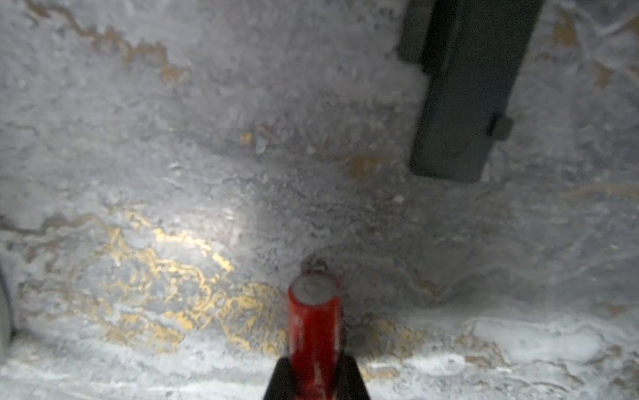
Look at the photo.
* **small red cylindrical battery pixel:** <316, 321>
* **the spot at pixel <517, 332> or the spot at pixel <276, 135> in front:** The spot at pixel <276, 135>
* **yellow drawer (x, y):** Not visible
